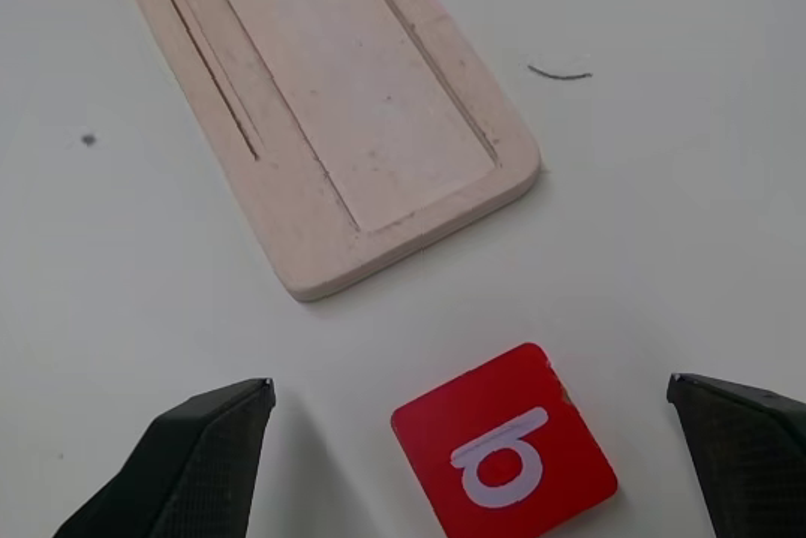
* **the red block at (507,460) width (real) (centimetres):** 2.9
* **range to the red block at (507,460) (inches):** 4.0
